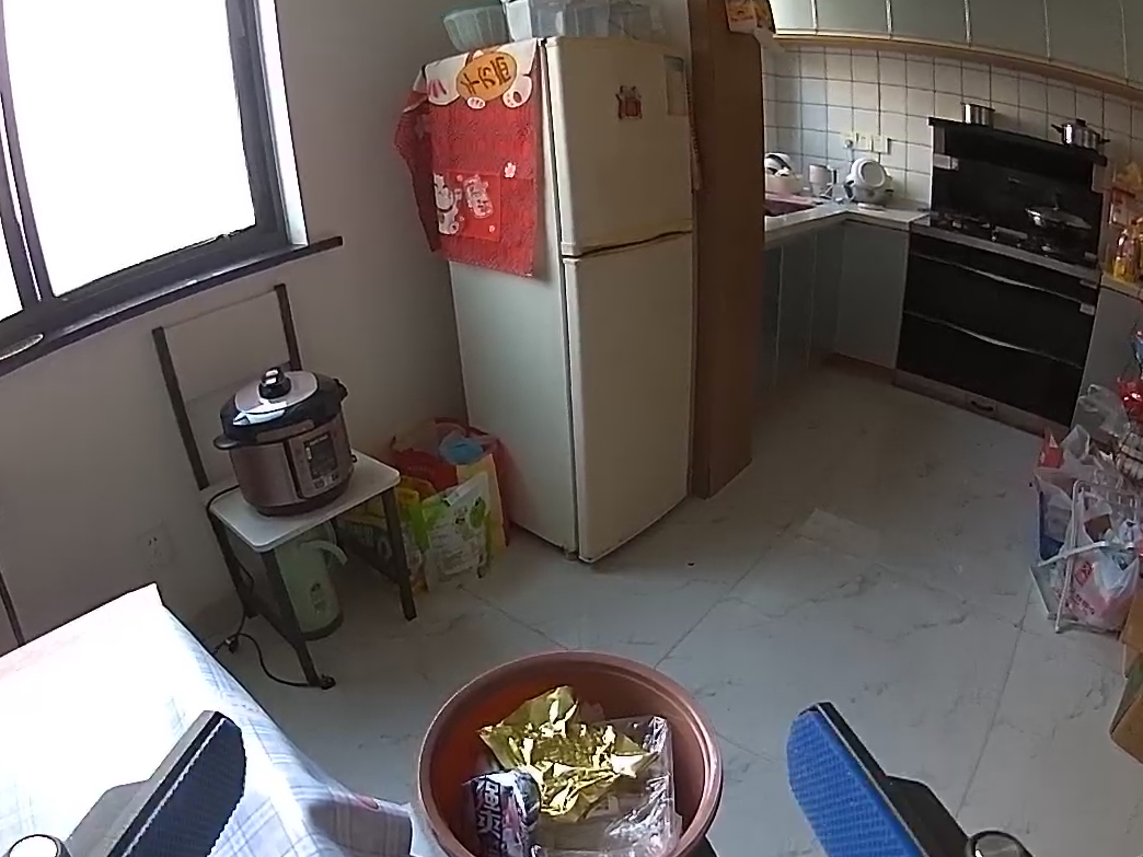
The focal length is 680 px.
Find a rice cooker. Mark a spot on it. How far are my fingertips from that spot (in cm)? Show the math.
Where the fingertips would meet: pixel (518, 704), depth ≈ 12.9 cm
Rice cooker: pixel (287, 454), depth ≈ 134.3 cm
Ahead = object depth - fingertip depth = 134.3 - 12.9 = 121.4 cm
Right of the fingertips ≈ -46.8 cm
Down from the fingertips ≈ -17.0 cm
Straight-line distance = sqrt(ahead^2 + right^2 + down^2) = sqrt(121.4^2 + (-46.8)^2 + (-17.0)^2) = 131.2 cm
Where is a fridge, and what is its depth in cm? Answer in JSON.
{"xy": [604, 285], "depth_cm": 149.8}
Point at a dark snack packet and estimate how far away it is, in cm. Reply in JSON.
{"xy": [506, 810], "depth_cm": 52.8}
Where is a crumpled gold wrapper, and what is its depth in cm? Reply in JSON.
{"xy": [566, 755], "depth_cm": 58.5}
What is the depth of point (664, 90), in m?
1.377
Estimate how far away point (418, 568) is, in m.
1.820
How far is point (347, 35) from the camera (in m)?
1.390
